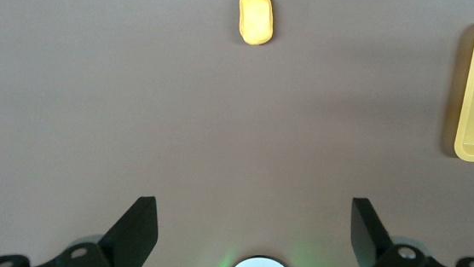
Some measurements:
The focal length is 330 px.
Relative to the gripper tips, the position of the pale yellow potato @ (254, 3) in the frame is higher.
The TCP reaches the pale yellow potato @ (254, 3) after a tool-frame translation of 2.4 cm left, 17.6 cm up and 38.8 cm forward.
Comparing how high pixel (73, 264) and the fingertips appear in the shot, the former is lower.
